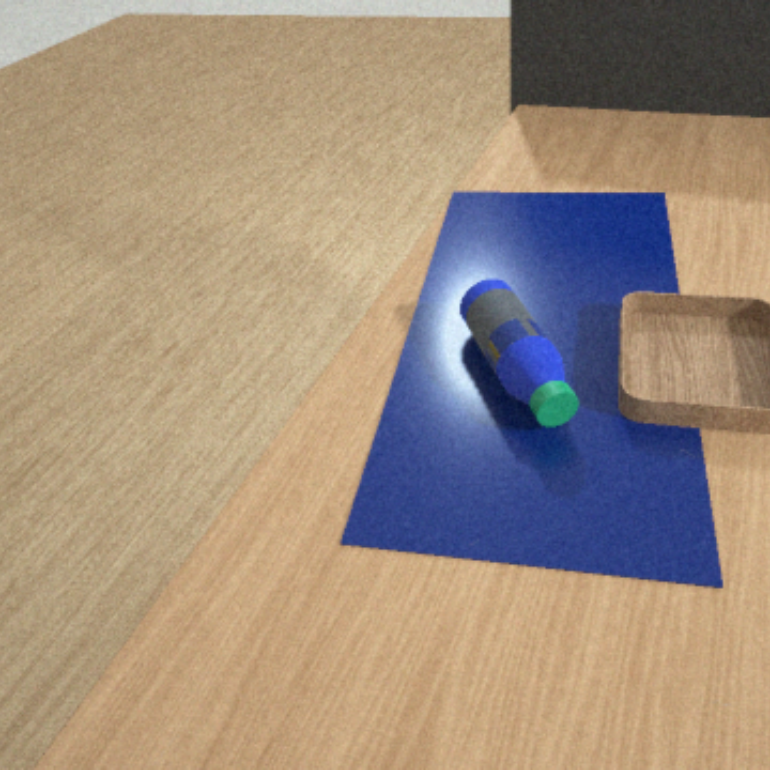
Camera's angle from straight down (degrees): 49
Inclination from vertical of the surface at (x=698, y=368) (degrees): 90
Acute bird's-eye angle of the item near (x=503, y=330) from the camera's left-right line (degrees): 75
